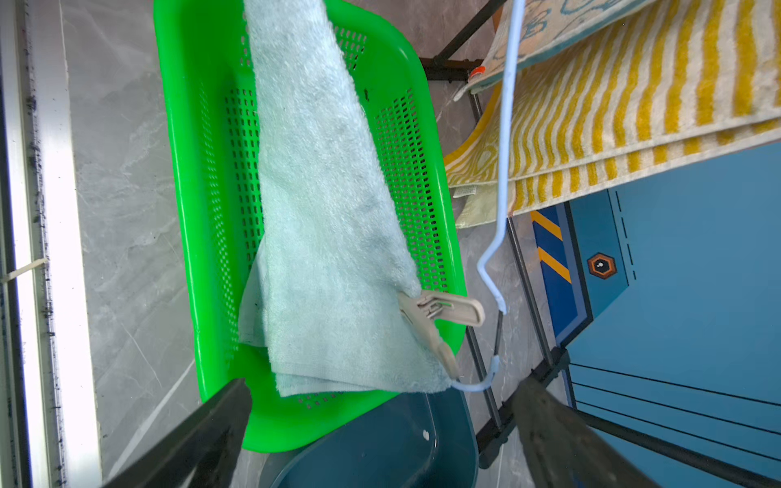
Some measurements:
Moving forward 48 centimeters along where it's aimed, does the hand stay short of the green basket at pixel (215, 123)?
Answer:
No.
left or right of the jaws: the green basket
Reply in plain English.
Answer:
Left, as far as I can tell.
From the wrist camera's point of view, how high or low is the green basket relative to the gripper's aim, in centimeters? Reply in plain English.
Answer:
Looks like 6 centimeters up.
